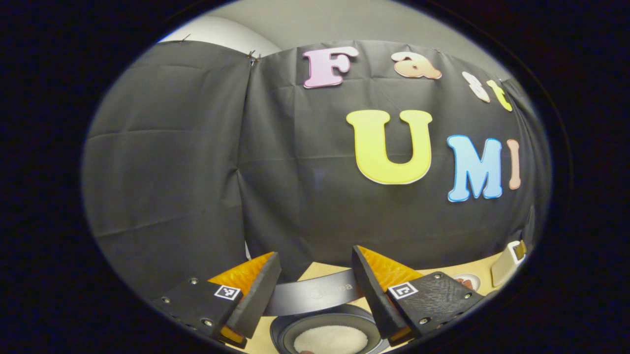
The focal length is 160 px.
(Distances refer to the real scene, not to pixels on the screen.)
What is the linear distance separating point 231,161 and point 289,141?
0.987 ft

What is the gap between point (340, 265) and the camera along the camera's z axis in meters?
0.671

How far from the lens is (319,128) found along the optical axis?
0.653m

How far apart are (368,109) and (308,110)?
274 millimetres

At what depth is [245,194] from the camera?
27.89 inches

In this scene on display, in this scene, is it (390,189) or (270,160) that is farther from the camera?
(270,160)

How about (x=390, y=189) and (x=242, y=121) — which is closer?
(x=390, y=189)

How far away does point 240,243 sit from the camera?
637 millimetres

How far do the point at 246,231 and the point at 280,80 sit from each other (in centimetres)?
93.4

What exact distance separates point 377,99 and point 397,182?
0.422 meters

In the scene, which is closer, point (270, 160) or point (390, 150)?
point (390, 150)

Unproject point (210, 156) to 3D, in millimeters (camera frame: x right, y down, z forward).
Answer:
(-461, -115, 577)

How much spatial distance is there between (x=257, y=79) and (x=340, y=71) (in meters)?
0.494

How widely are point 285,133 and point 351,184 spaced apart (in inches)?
15.48

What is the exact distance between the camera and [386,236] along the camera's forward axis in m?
0.603

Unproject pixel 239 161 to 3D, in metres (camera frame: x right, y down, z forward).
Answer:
(-0.375, -0.099, 0.716)

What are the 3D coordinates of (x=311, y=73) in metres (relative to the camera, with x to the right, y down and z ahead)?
(-0.018, -0.636, 0.657)

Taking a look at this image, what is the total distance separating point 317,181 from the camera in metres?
0.663

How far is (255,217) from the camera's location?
0.702 metres

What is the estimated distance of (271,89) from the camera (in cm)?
71.0

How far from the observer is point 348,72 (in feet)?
1.988
